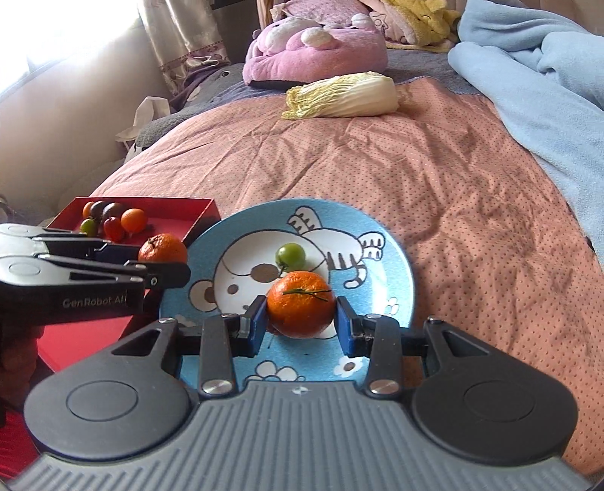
farthest of the small green tomato at (289,256) and the pink bedspread at (415,181) - the pink bedspread
the pink plush toy at (315,51) depth estimate - 493 mm
camera-to-napa cabbage at (341,95) distance - 420 mm
